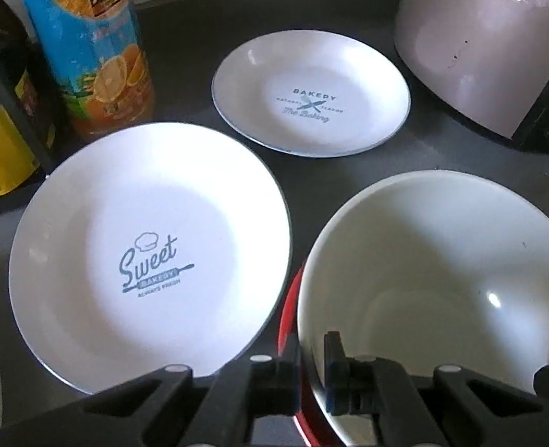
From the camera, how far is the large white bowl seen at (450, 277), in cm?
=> The large white bowl seen at (450, 277) sits about 19.3 cm away.
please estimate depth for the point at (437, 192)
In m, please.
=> Around 0.170 m.
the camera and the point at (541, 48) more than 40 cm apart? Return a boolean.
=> false
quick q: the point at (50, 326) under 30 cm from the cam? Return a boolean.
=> true
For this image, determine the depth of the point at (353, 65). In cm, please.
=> It's roughly 36.9 cm from the lens.
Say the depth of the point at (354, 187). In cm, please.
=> 31.0 cm.
